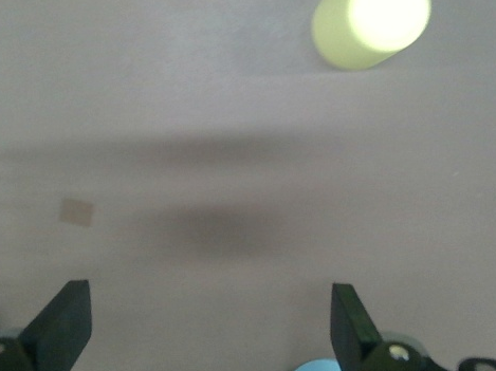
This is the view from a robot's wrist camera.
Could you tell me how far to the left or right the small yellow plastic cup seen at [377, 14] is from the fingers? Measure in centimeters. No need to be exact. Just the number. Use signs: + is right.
10

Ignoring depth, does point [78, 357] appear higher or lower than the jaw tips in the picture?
lower

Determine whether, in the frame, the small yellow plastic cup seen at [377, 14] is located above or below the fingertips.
above

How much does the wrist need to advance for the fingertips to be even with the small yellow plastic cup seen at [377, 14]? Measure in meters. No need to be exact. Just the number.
0.13

